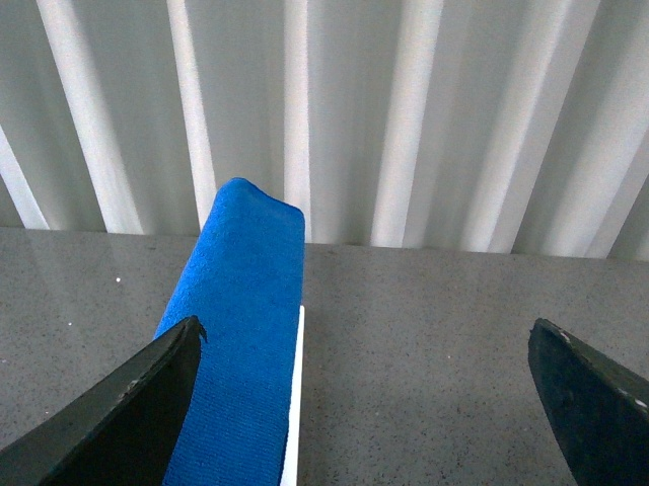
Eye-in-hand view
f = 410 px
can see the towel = yes
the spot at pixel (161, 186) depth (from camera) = 26 inches
